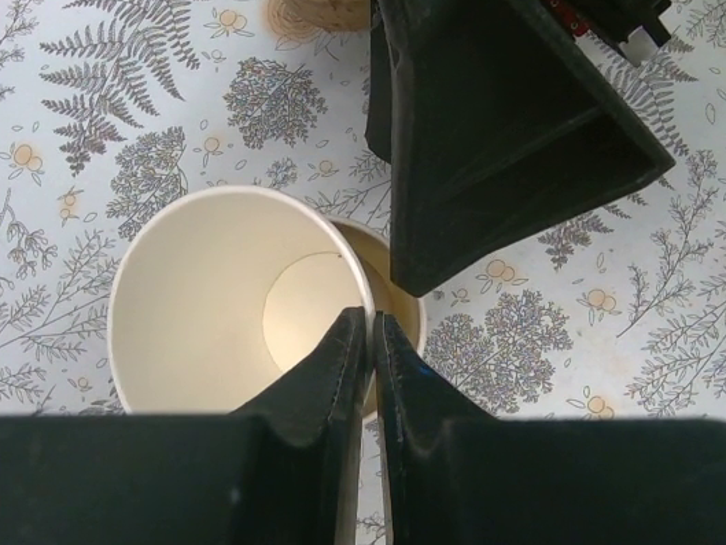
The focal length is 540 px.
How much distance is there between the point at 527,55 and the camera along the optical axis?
11.1 centimetres

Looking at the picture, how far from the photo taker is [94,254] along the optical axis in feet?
1.093

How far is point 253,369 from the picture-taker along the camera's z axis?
0.729ft

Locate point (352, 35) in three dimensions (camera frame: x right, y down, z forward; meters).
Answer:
(-0.007, -0.146, 0.326)

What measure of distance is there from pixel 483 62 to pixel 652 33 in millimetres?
48

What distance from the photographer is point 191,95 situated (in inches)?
13.11

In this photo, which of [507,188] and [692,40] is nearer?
[507,188]

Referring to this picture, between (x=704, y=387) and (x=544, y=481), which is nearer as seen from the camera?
(x=544, y=481)

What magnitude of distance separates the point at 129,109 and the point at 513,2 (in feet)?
0.995

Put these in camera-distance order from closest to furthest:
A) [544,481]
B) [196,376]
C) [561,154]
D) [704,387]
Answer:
1. [544,481]
2. [561,154]
3. [196,376]
4. [704,387]

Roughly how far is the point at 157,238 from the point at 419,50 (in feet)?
0.342

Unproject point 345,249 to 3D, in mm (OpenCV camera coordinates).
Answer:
(-5, -6, 147)

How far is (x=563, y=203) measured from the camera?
0.430 ft

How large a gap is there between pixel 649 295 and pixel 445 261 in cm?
21.1

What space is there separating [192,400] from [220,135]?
0.194 meters

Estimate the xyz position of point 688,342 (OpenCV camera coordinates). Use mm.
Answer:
(186, 40, 303)

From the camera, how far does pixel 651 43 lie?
0.419 feet

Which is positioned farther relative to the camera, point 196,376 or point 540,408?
point 540,408

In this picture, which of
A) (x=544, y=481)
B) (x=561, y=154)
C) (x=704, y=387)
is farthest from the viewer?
(x=704, y=387)

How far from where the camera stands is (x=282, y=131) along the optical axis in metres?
0.327

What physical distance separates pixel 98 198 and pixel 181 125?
0.069 meters

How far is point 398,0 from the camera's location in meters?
0.097

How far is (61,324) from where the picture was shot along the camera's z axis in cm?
33.3
